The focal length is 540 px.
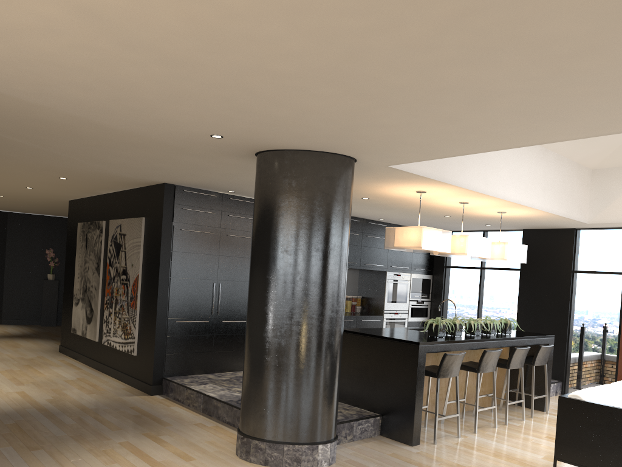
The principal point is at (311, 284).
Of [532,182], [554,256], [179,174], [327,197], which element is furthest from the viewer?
[554,256]

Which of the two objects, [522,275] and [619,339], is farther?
[522,275]

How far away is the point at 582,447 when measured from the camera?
462cm

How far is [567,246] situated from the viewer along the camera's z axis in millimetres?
8830

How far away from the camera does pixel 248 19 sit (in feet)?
7.47

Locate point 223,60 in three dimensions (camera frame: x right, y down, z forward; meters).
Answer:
(-0.45, -1.15, 2.74)

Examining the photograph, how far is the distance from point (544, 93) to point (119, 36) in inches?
86.7

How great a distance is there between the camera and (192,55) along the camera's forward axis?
8.86 ft

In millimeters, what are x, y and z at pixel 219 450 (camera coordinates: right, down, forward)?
(-848, 1532, 4974)

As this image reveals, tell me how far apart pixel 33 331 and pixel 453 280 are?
9.28 metres

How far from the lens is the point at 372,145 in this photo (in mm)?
4277

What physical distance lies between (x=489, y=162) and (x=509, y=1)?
14.4 feet

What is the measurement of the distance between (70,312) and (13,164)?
3.66 m

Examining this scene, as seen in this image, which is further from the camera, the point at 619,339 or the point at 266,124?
the point at 619,339

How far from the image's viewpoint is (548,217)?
7.77m

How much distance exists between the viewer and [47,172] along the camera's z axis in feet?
21.9

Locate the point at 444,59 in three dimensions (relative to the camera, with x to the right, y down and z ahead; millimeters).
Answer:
(634, -1072, 2550)

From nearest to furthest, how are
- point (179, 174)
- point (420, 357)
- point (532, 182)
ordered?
point (420, 357) → point (179, 174) → point (532, 182)

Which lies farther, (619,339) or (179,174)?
(619,339)

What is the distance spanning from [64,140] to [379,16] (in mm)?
3631

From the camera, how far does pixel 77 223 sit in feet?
30.3

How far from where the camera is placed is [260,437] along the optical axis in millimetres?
4670

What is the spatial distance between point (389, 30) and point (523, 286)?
7.90 meters
